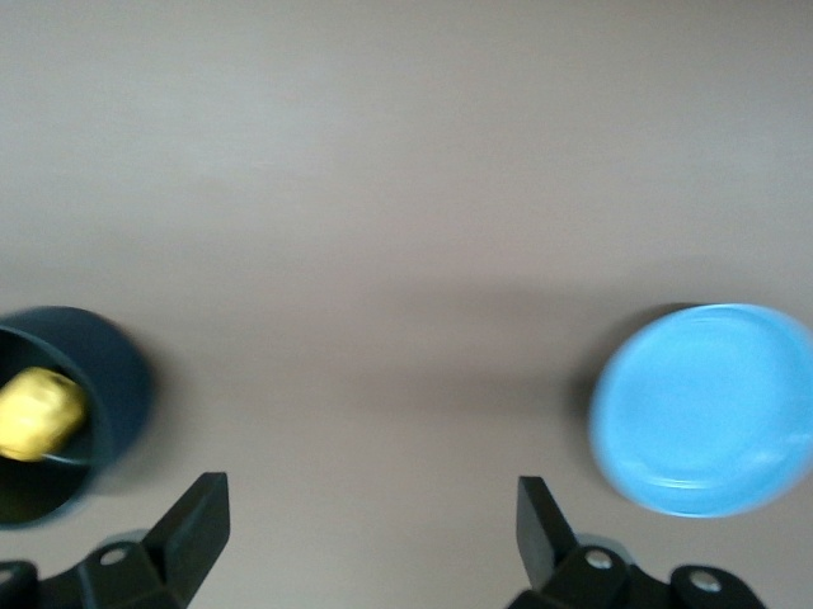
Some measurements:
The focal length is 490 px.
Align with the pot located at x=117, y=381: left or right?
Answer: left
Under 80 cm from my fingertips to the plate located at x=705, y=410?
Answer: yep
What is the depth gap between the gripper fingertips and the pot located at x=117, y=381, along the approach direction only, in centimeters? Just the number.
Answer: 23.1
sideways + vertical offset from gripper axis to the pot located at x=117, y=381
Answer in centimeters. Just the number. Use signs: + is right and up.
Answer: [-22.3, -2.8]
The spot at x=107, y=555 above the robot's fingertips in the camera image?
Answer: nope
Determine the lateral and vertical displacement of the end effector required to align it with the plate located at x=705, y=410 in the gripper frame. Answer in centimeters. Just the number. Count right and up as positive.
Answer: [28.2, -6.7]
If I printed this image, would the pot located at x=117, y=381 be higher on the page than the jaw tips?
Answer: yep
